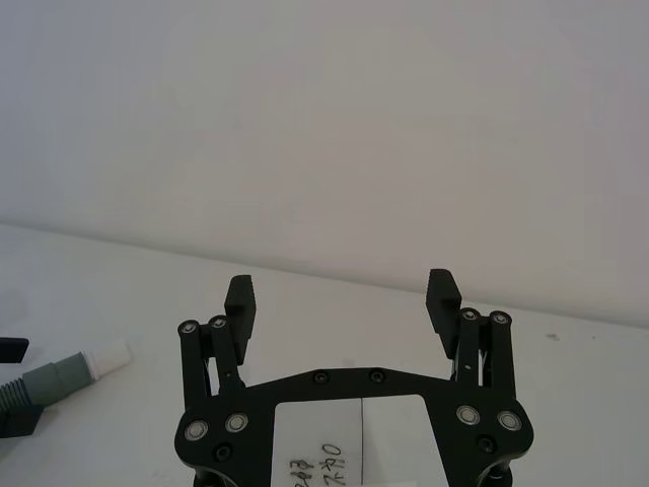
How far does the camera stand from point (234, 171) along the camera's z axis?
0.387 m

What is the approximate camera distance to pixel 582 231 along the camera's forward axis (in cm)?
33.6

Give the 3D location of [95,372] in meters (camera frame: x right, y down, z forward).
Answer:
(-0.160, 0.090, 0.274)

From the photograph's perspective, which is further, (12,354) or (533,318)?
(533,318)

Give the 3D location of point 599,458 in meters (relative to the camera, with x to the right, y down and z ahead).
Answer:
(0.171, 0.134, 0.247)

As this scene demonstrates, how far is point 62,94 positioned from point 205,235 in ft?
0.641

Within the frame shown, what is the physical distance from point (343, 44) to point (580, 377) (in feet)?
1.025

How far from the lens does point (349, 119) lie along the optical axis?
13.21 inches

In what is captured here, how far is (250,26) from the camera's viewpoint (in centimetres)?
31.8

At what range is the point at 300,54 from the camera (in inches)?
12.56

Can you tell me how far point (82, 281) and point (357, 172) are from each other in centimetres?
26.9

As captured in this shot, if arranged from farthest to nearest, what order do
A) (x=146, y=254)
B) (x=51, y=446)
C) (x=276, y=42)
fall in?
(x=146, y=254) → (x=276, y=42) → (x=51, y=446)

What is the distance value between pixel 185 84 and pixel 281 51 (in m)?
0.098

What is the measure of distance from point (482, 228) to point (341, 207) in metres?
0.129

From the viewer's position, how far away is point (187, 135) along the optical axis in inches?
14.96

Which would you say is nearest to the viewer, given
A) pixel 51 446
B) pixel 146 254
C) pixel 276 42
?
pixel 51 446

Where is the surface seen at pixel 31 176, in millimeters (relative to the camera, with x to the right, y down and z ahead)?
(-336, -77, 449)

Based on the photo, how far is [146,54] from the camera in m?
0.351

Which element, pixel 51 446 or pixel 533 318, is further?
pixel 533 318

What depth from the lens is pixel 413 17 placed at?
287 mm

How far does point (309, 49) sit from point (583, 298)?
12.83 inches

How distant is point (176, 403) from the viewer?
0.266 m
